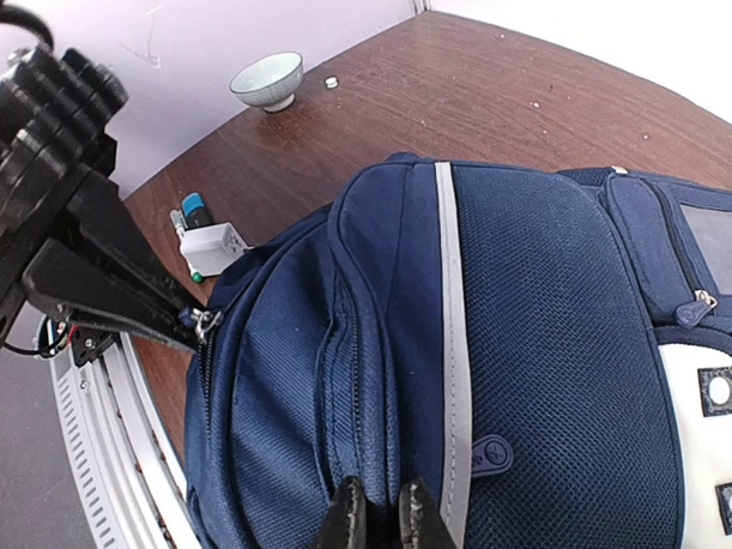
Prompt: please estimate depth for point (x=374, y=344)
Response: The depth of point (x=374, y=344) is 11.5cm.

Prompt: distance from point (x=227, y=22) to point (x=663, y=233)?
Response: The distance separating point (x=227, y=22) and point (x=663, y=233) is roughly 64.0cm.

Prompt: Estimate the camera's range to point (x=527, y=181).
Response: From the look of it, point (x=527, y=181) is 22.7cm from the camera.

